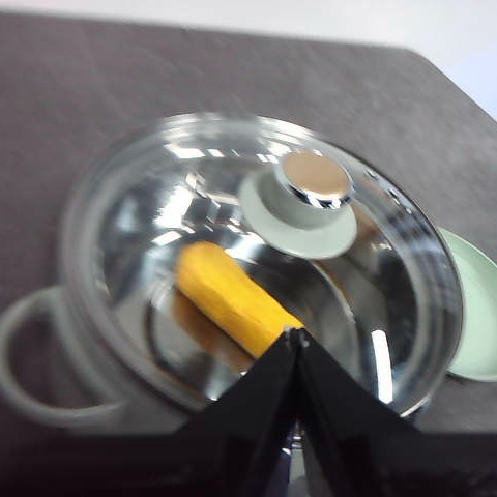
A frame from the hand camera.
> How far from the camera would you say the yellow corn at pixel <233, 296> is?
(1) 12.3 inches
(2) 37.6 inches
(3) 7.1 inches
(4) 21.5 inches
(1) 12.3 inches
> Am I to the right of the yellow corn at pixel <233, 296>, meaning I should slide left?
(1) No
(2) Yes
(2) Yes
